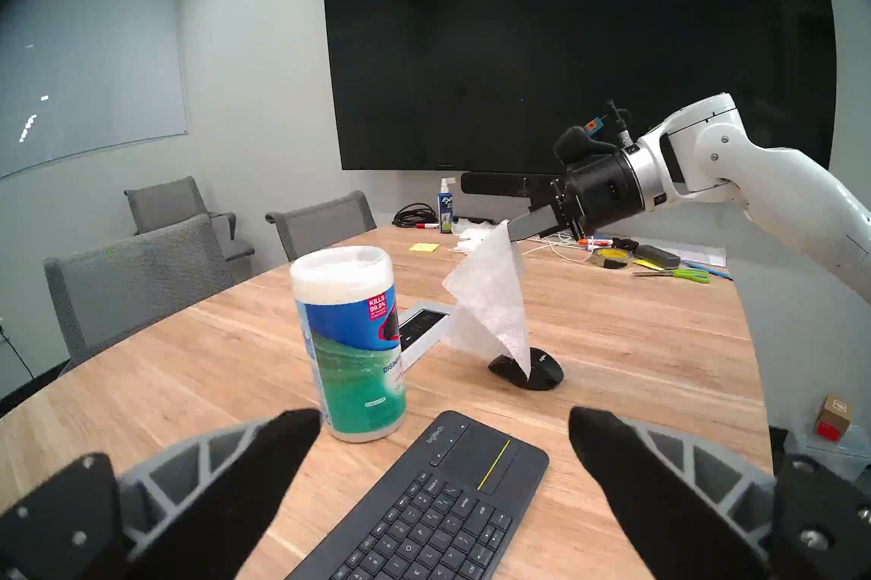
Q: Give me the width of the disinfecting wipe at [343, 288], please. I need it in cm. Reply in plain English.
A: Maybe 9.8 centimeters.
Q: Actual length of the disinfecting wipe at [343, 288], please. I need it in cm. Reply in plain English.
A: Probably 22.4 centimeters.
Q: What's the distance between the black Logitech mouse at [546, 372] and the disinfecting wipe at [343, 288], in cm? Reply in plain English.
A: They're about 30.3 centimeters apart.
